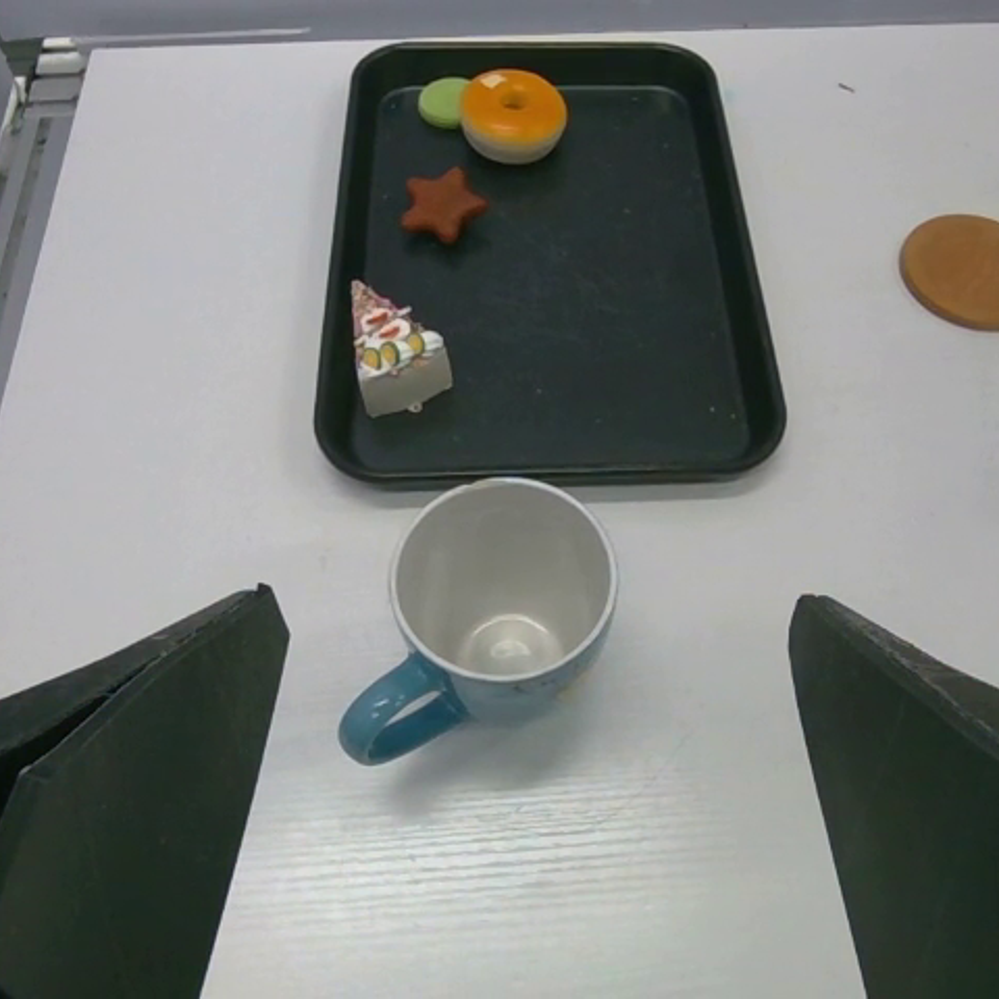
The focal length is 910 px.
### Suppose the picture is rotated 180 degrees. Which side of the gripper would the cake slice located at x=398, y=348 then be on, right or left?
right

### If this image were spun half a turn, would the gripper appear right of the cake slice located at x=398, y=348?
no

